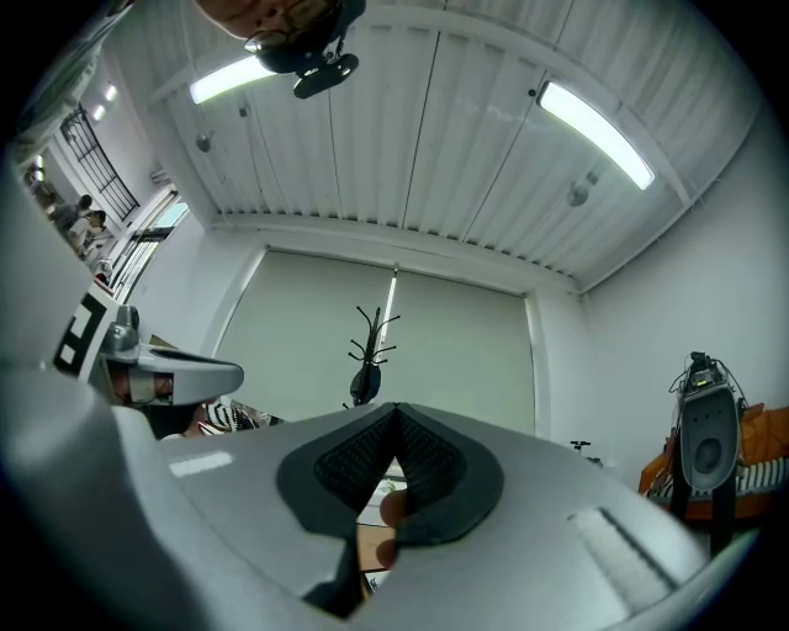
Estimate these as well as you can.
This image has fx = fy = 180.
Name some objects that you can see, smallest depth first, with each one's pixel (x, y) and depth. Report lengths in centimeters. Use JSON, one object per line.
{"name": "black coat rack", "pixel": [365, 385], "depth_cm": 107.8}
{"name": "grey roller blind", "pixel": [291, 330], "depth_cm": 168.4}
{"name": "grey roller blind", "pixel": [462, 349], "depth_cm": 179.0}

